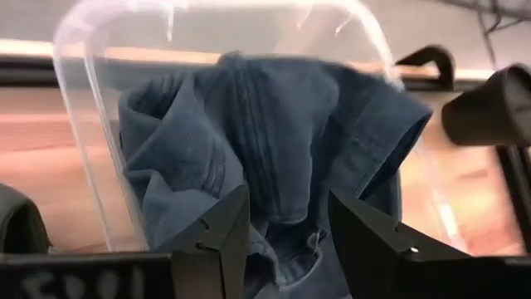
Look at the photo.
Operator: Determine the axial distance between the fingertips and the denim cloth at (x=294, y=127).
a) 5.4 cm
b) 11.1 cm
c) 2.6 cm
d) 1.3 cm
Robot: a
